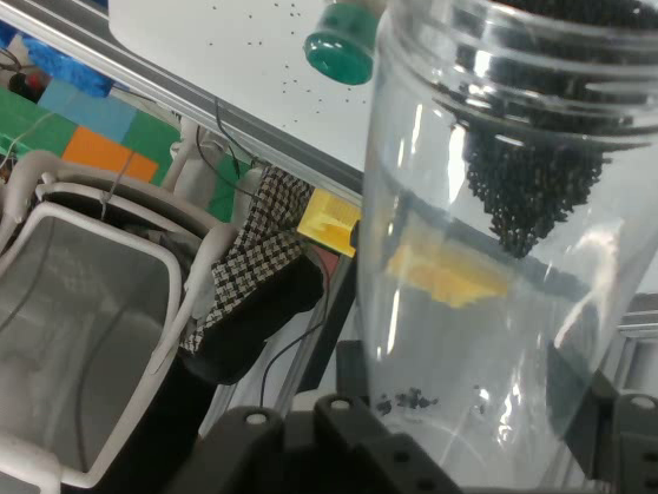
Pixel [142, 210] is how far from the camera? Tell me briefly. 152 cm or so.
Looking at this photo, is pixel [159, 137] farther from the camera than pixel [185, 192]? yes
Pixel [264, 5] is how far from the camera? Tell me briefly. I'd estimate 52 cm.
